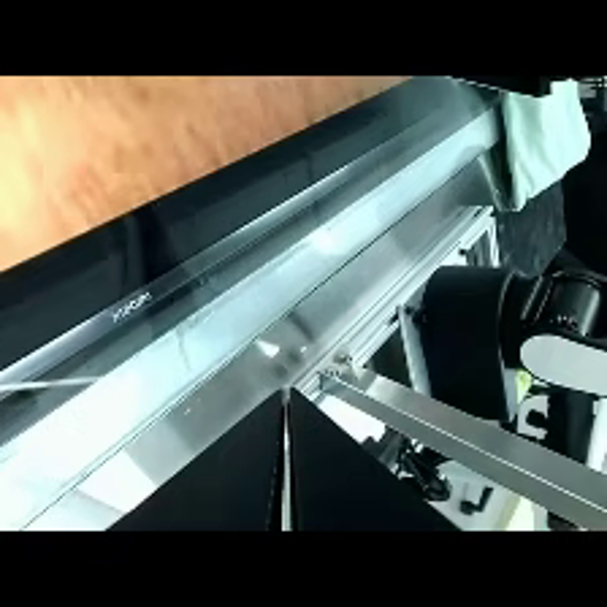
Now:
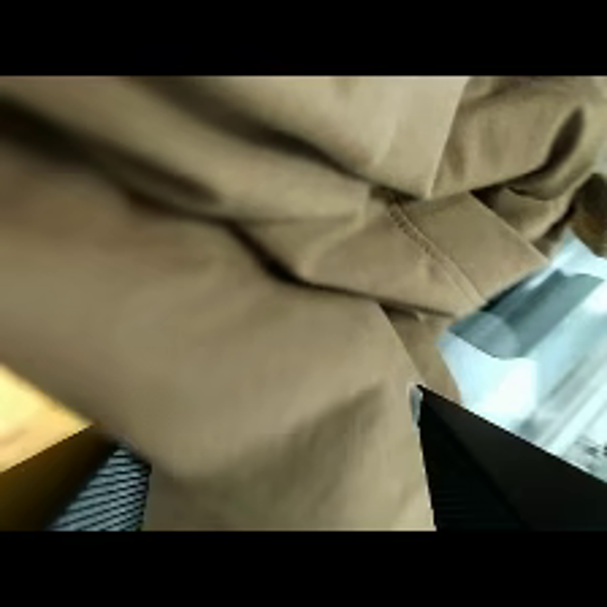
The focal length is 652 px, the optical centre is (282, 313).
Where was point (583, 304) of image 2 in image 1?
[309, 237]
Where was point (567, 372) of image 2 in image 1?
[311, 297]
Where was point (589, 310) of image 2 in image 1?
[316, 243]
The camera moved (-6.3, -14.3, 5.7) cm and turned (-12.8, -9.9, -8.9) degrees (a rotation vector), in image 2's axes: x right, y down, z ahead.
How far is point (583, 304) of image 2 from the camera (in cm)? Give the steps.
In image 1: (309, 237)
Lens distortion: small
Corrected for the turn = (309, 237) rotated by (12.8, 9.9, 8.9) degrees = (453, 94)
Shift in y = 94 − 304 = -210 px
Pixels from centre = 94 − 313 = -219 px
Depth = (focal length × move down − pixels from centre × move ahead) ÷ shift = (652 × (-14.3) − (-219) × 5.7) ÷ (-210) = (-9323.6 − (-1248.3)) ÷ (-210) = -8075.3 ÷ (-210) = 38.5 cm
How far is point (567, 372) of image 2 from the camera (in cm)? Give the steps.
In image 1: (311, 297)
Lens distortion: small
Corrected for the turn = (311, 297) rotated by (12.8, 9.9, 8.9) degrees = (443, 160)
Shift in y = 160 − 372 = -212 px
Pixels from centre = 160 − 313 = -153 px
Depth = (focal length × move down − pixels from centre × move ahead) ÷ shift = (652 × (-14.3) − (-153) × 5.7) ÷ (-212) = (-9323.6 − (-872.1)) ÷ (-212) = -8451.5 ÷ (-212) = 39.9 cm
